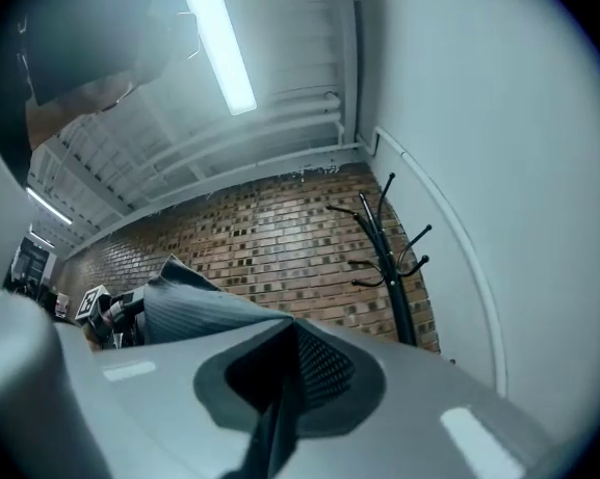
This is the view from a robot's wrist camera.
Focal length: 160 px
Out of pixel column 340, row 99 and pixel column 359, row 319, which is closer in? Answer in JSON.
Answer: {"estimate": "pixel column 359, row 319"}
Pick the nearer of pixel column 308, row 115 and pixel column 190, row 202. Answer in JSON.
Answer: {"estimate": "pixel column 308, row 115"}
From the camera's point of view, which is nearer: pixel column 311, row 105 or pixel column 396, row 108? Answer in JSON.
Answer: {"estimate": "pixel column 396, row 108"}
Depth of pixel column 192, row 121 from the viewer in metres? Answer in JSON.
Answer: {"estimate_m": 1.137}
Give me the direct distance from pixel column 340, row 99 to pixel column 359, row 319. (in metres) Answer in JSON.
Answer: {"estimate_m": 1.673}
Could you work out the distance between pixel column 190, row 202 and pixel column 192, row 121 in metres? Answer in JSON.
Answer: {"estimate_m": 0.831}
